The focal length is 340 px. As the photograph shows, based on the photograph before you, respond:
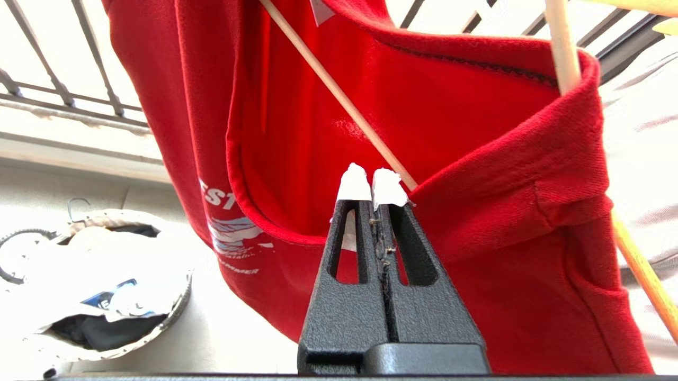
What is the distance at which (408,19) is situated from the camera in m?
0.727

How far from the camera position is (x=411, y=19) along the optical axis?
73.3 centimetres
